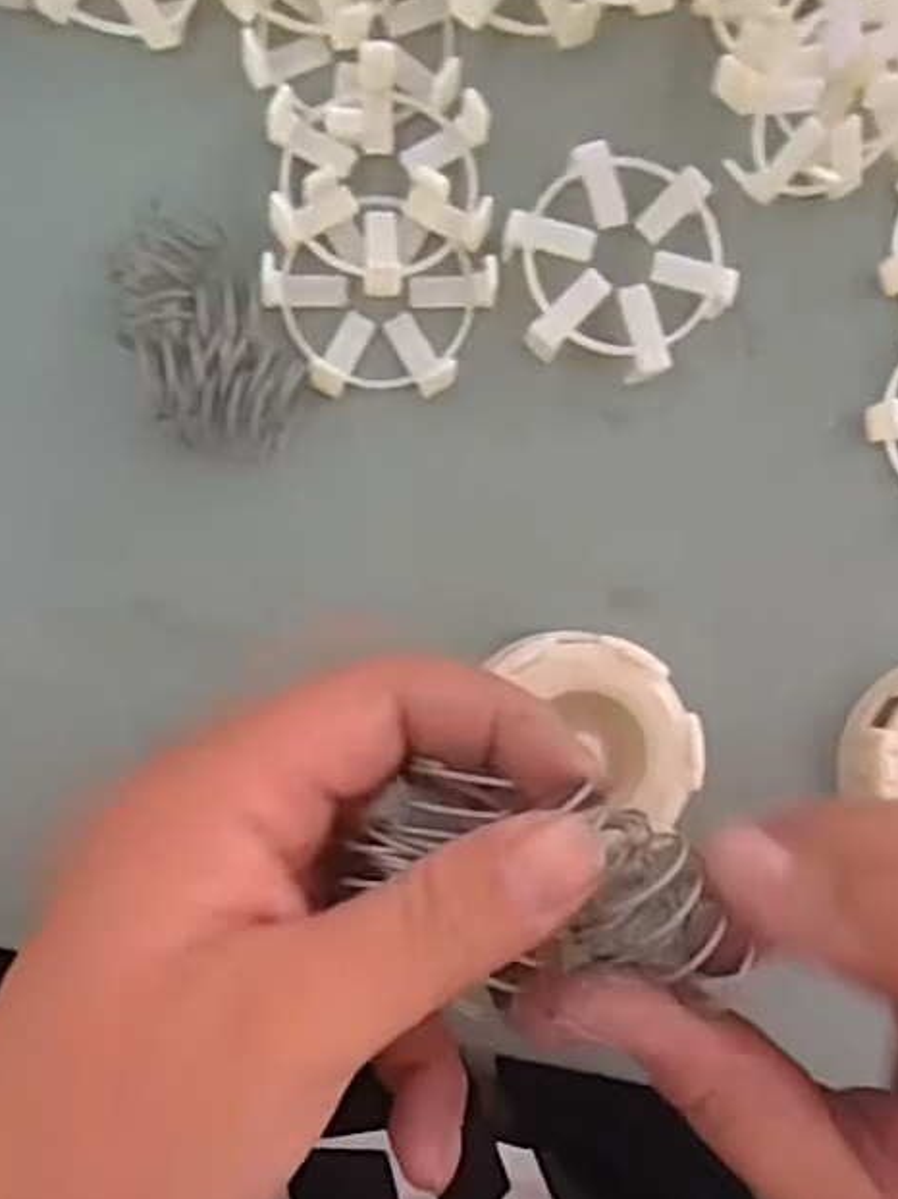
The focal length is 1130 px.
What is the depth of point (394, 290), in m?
0.288
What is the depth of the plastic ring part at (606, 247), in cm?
29.8
